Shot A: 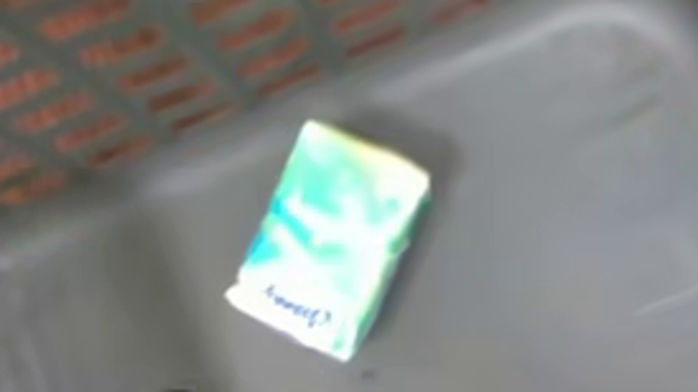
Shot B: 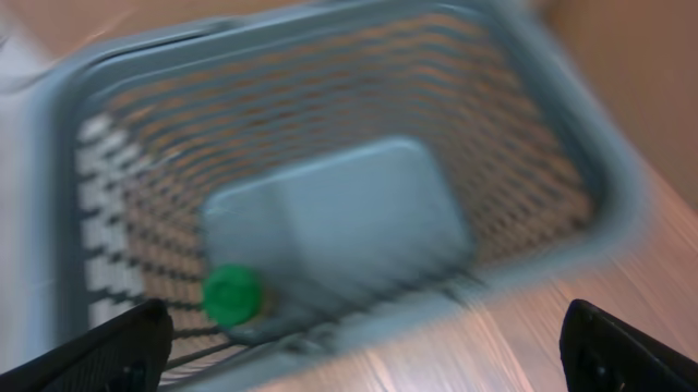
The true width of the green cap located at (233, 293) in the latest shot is 6.5 cm.
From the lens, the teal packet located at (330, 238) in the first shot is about 30.6 cm away.
